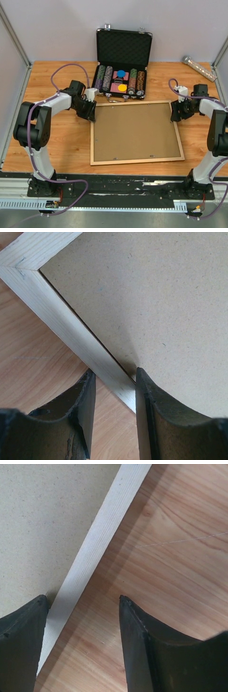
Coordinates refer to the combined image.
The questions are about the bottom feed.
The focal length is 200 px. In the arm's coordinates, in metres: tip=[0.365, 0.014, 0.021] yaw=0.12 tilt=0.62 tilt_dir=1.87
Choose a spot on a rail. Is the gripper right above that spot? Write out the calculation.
Rail: at (99, 535)
Going straight down, the gripper lands at: (83, 596)
Error right in the picture ≈ 0.014 m
Error up in the picture ≈ 0.048 m
Picture right, in the arm's axes = (cos(yaw), sin(yaw)) = (cos(0.12), sin(0.12)) = (0.993, 0.120)
Picture up, in the arm's axes = (-sin(yaw), cos(yaw)) = (-0.120, 0.993)
Move = error right · picture right + error up · picture up = 0.014 · (0.993, 0.120) + 0.048 · (-0.120, 0.993) = (0.008, 0.049) m
New position = tip + move = (0.365, 0.014) + (0.008, 0.049) = (0.373, 0.063) m
Length of the move = √(0.008² + 0.049²) = 0.050 m
Lined up (within 0.02 m)? 0.050 ≥ 0.02, so no
